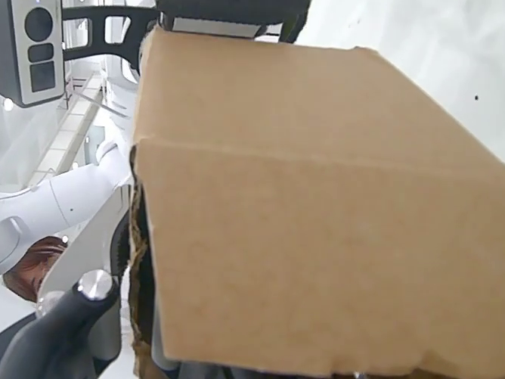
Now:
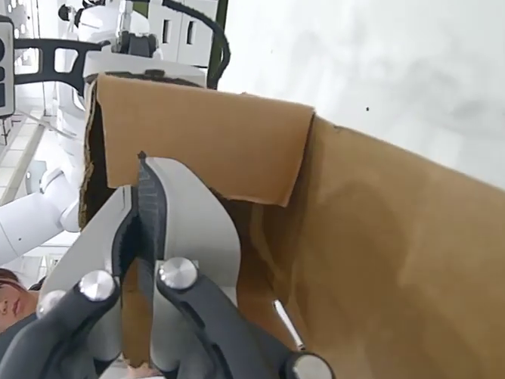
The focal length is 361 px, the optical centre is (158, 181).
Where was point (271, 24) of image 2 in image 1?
out of view
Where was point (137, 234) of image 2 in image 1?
moved
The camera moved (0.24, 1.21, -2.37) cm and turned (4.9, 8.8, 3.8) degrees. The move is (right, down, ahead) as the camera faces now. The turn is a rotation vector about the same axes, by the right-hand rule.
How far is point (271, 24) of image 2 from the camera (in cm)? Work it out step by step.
In image 1: out of view, so can't triangulate
Depth ≈ 43.9 cm
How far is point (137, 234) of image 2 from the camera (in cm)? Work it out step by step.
In image 1: it moved, so can't triangulate
Depth ≈ 11.3 cm
